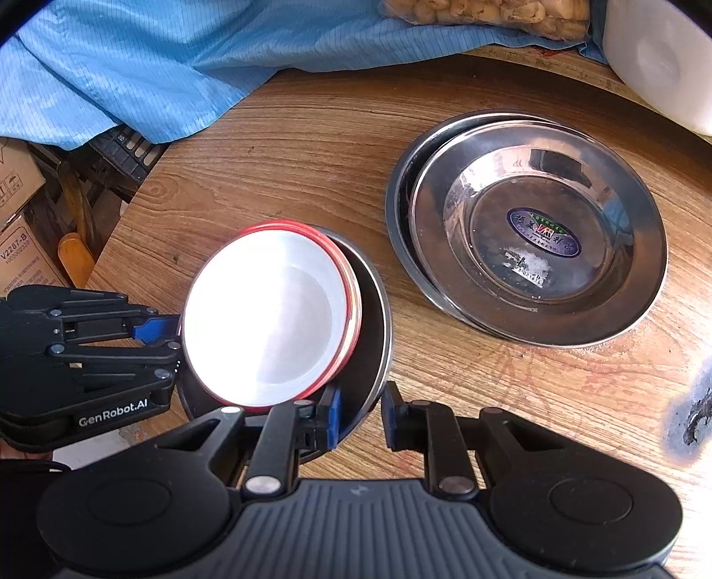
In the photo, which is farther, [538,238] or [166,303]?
[166,303]

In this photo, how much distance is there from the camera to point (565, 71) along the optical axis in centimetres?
15.2

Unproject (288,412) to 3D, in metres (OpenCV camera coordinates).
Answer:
(-0.020, 0.029, 0.087)

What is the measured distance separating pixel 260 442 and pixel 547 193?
213mm

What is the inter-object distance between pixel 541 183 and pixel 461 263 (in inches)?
3.51

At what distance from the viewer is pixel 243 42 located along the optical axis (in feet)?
0.850

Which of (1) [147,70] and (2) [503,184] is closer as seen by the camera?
(2) [503,184]

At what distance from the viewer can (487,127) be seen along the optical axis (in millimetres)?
188

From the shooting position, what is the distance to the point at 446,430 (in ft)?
0.255

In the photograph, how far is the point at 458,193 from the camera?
19.3 cm

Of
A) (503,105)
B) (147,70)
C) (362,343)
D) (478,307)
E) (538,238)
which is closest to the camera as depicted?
(362,343)

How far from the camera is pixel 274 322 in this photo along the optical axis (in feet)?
0.462

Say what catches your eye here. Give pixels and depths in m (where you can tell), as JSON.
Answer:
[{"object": "dark steel plate", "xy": [378, 321], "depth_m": 0.130}, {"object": "blue cloth", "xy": [155, 67], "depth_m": 0.260}, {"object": "white jug", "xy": [658, 58]}]

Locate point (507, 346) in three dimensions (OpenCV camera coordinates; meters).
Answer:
(0.082, 0.021, 0.171)

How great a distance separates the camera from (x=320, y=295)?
135 millimetres

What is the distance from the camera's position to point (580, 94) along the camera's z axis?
20.6 centimetres

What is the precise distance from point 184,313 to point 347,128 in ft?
0.697

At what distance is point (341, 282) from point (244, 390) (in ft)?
0.195
